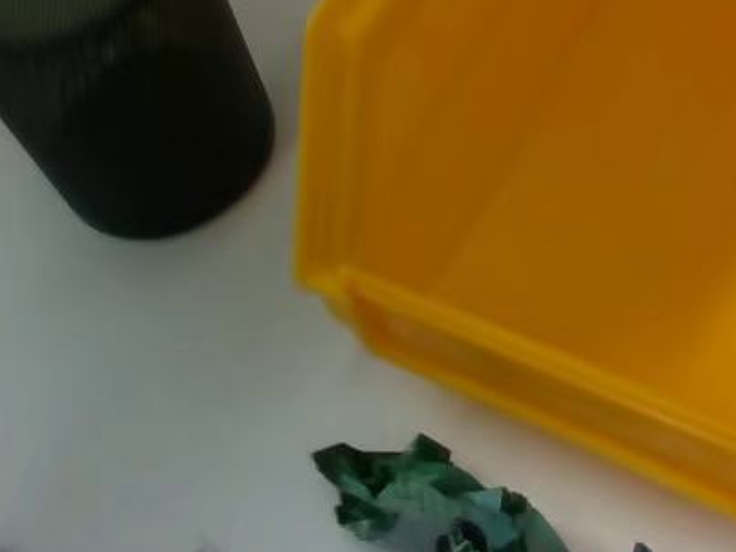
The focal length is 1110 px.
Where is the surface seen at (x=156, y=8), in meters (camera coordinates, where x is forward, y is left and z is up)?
(0.299, 0.057, 0.072)

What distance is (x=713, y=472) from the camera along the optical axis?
26.5cm

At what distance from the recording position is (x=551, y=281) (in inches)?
13.30

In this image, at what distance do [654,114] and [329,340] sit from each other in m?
0.13

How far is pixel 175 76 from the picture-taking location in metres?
0.32

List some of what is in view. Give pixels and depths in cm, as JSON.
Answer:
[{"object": "pen holder", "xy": [87, 77], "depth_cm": 30.1}, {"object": "bin", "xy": [584, 167], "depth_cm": 35.7}]

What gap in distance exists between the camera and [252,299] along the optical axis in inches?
13.98

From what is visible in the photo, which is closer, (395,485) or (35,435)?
(395,485)

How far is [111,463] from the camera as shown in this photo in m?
0.33

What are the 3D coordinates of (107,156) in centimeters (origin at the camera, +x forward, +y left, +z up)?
(33.4, 7.9, 3.6)

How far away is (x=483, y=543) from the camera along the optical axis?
0.28 metres

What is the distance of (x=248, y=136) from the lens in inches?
14.38

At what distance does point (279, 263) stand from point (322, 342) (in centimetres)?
3.4

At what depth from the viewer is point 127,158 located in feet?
1.10

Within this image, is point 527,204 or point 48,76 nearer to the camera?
point 48,76

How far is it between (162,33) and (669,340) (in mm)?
167

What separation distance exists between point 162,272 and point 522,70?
0.13 meters

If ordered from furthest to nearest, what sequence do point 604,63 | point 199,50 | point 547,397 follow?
point 604,63
point 199,50
point 547,397
